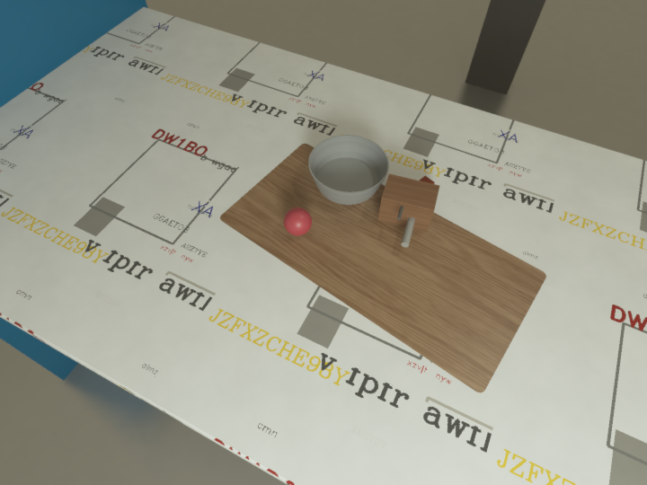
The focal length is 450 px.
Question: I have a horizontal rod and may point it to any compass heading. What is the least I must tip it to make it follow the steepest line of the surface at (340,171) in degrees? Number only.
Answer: 0

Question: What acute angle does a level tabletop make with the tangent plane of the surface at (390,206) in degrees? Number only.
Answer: 90

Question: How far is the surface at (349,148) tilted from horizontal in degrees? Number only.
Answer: 73

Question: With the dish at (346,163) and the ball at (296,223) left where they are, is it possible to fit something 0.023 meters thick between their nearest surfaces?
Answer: yes

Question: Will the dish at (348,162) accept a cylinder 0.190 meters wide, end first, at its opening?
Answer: no

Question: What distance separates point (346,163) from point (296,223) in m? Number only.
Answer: 0.176

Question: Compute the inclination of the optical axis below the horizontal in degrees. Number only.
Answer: 55

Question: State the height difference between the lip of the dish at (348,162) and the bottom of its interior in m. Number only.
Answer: 0.039

